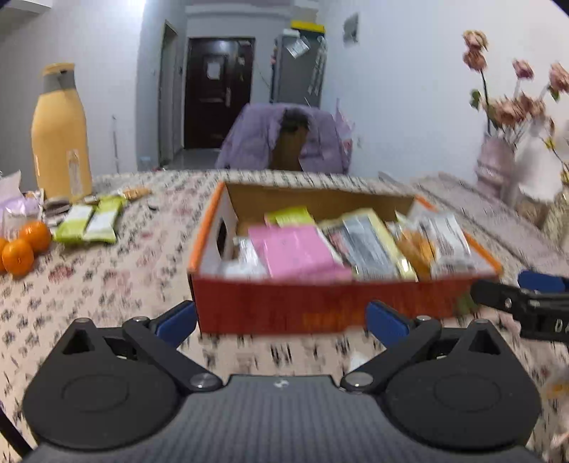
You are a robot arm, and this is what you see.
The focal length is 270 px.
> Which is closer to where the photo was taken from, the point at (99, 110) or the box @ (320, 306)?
the box @ (320, 306)
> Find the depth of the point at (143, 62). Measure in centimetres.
~203.8 cm
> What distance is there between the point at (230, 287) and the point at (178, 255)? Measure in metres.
~0.166 m
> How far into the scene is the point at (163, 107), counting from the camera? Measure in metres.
~3.151 m
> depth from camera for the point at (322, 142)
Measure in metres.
~1.191 m
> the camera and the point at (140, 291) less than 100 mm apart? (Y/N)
N
